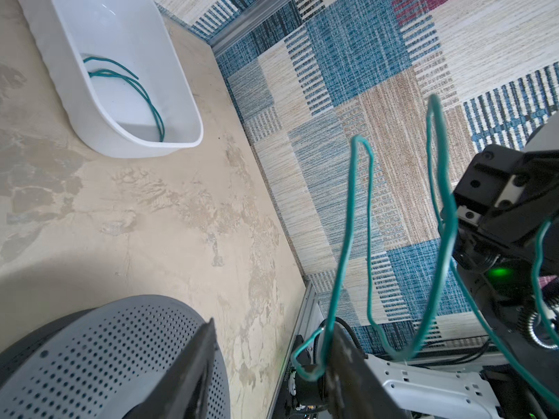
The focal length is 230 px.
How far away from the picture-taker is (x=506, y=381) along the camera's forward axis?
38.8cm

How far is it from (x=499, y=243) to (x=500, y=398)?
36.0 centimetres

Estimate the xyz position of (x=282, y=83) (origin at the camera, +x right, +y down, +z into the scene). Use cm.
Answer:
(0.8, -33.3, 65.5)

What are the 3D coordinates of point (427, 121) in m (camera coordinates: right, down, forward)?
(0.353, -0.198, 0.569)

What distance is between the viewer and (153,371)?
0.622 ft

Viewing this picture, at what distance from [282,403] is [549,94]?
2.565 ft

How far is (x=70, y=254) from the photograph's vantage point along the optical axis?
8.49 inches

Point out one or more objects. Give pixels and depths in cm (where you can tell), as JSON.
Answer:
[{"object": "white bin", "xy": [152, 145], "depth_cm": 25.9}, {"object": "teal strand", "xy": [130, 80]}, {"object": "black perforated spool", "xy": [94, 355], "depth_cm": 15.9}, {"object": "cable", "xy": [347, 237]}]

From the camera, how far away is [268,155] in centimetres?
71.9

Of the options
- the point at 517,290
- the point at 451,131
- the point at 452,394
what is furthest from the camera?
the point at 451,131

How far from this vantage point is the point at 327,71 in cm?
61.2

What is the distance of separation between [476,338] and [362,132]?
60.6 centimetres

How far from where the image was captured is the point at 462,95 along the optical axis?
1.772 feet

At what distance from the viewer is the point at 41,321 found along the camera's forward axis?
18.6 cm

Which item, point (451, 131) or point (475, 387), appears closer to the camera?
point (475, 387)

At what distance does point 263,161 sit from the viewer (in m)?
0.729

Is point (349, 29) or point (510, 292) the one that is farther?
point (349, 29)

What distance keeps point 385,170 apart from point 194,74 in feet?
1.700
